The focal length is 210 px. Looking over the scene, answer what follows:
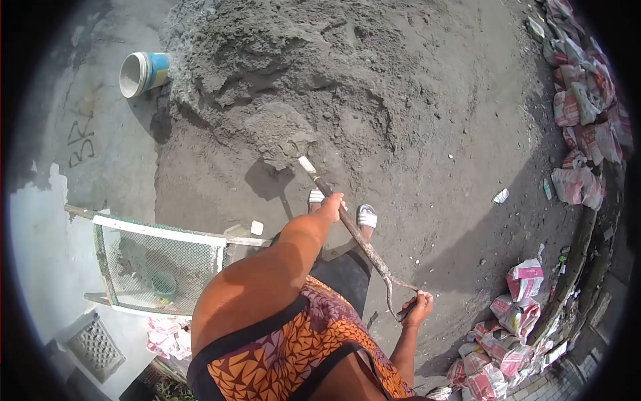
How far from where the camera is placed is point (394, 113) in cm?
108.7

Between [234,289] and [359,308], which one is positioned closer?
[234,289]

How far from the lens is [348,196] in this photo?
127.6 cm

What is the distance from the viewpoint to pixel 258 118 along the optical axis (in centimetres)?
74.2

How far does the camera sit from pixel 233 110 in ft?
3.75

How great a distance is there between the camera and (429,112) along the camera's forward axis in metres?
1.13

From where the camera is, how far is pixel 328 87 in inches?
40.50

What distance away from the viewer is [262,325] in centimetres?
14.4

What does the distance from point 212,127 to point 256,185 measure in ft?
1.72

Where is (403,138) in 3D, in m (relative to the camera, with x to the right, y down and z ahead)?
(0.465, -0.399, 1.148)

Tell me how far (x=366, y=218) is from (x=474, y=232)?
0.86 meters

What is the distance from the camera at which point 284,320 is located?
16.2cm

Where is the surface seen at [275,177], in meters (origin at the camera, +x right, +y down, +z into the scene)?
(-0.337, -0.173, 1.302)

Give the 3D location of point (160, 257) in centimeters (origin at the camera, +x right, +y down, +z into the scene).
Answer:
(-109.9, 35.1, 98.8)

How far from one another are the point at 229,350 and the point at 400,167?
1247mm

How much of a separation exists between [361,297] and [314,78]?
106.7 cm

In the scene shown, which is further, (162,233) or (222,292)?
(162,233)

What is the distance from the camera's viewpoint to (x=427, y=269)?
1.31 meters

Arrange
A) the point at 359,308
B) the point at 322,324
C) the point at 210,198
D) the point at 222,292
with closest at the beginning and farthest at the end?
the point at 222,292 → the point at 322,324 → the point at 359,308 → the point at 210,198

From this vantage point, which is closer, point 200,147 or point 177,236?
point 177,236

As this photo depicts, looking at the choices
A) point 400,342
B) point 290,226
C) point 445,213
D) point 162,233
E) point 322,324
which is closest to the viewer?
point 322,324

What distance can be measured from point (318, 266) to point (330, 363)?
509 mm

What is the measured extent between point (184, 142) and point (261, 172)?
2.748ft
